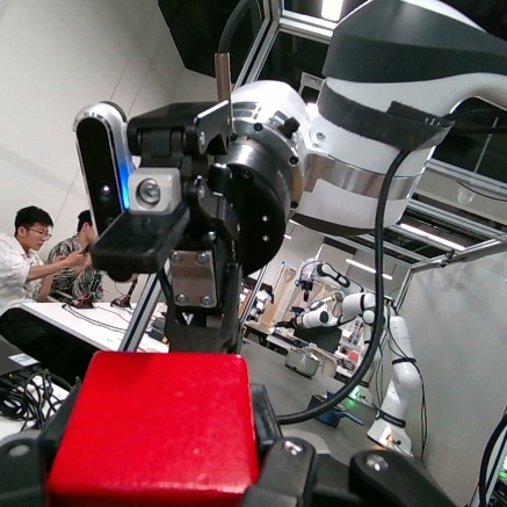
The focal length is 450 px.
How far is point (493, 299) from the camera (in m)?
2.139
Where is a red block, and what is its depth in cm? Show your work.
Pixel: (160, 434)
Opposite edges: (66, 431), (253, 431)
Size in the image = 253 - 66 = 187 px
Physical size ~ 5.0 cm
Depth = focal length * physical size / size in the image = 450 * 5.0 / 187 = 12.0 cm
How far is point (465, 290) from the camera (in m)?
2.546
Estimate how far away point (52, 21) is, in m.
3.071
